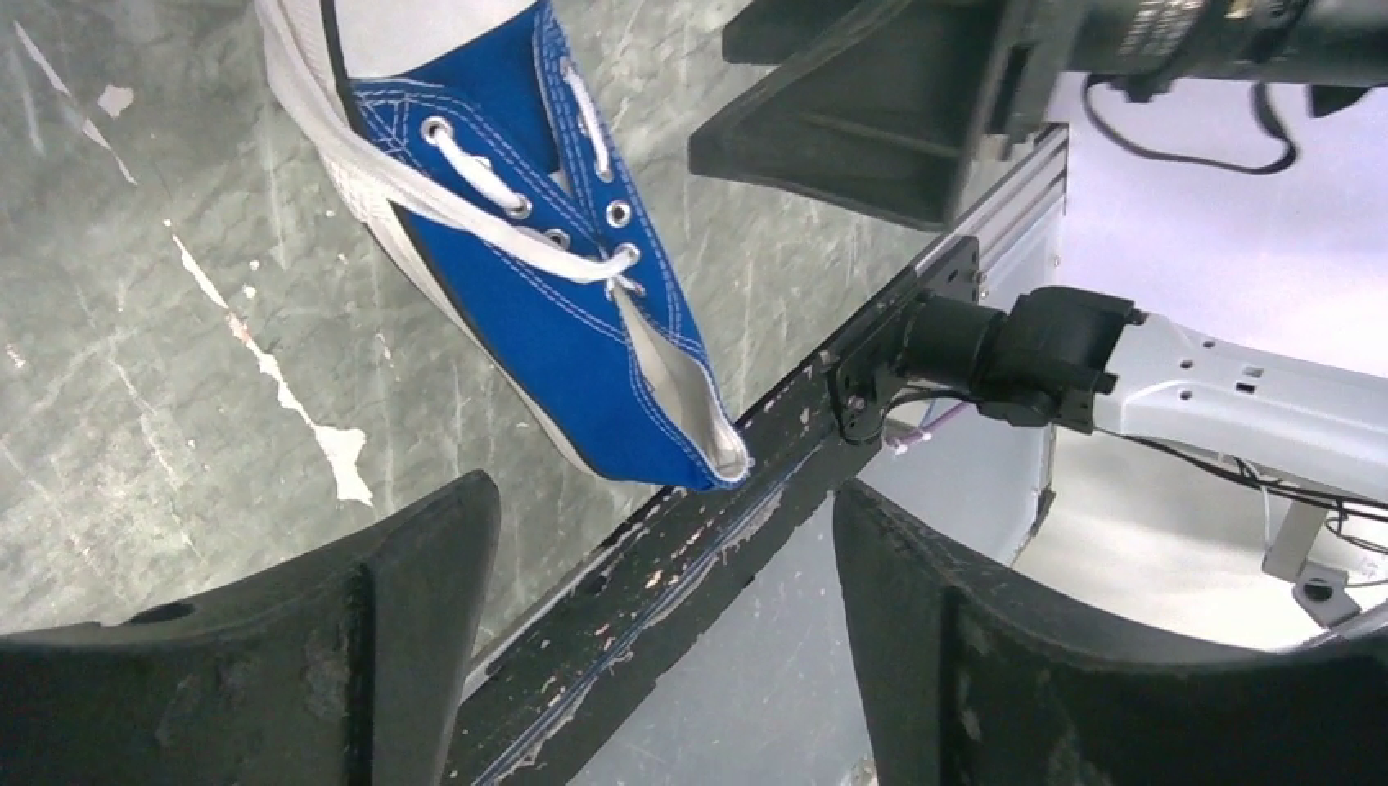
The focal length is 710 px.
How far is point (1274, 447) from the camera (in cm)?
36.7
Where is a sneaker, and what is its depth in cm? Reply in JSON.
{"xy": [431, 90], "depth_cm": 20.8}
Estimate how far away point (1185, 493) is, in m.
1.053
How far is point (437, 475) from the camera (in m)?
0.292
